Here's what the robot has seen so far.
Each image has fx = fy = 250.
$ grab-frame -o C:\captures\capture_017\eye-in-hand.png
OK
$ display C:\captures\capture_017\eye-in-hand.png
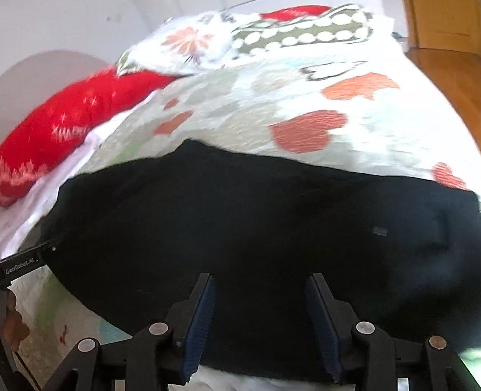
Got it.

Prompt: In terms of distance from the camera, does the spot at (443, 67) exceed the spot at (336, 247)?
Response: Yes

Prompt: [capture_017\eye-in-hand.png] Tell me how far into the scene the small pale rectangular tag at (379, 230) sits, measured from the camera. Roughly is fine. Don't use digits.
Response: One hundred thirty-six millimetres

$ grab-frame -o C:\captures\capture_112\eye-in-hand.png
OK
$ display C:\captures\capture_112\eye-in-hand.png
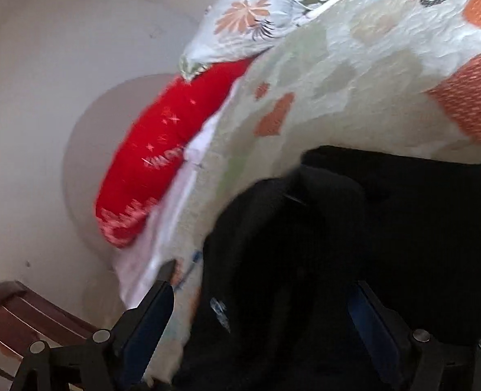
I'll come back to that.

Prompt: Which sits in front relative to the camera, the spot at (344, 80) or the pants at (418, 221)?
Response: The pants at (418, 221)

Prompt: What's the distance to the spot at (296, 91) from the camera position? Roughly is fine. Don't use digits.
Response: Three hundred forty-four millimetres

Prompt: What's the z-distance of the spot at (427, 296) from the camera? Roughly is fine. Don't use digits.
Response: Eighty-six millimetres

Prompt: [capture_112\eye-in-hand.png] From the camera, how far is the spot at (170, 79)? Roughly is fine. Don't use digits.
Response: One thousand eight hundred sixty-nine millimetres

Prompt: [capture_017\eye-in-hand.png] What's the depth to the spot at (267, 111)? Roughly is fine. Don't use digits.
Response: Three hundred thirty-eight millimetres

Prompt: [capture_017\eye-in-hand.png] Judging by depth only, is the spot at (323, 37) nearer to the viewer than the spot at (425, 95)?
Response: No

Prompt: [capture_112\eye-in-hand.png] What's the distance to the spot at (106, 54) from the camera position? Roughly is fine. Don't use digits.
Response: One thousand five hundred eighty-six millimetres

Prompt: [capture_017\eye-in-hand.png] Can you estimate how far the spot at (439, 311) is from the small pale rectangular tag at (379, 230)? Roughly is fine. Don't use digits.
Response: Sixty-three millimetres

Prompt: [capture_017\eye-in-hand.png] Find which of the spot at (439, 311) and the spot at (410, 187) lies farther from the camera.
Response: The spot at (410, 187)

